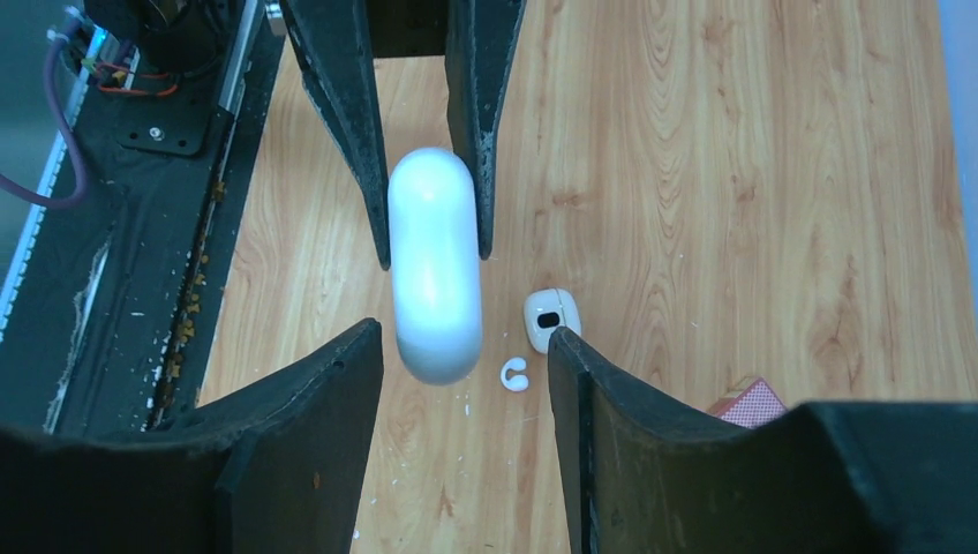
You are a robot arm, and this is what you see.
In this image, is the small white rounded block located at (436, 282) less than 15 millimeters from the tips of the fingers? No.
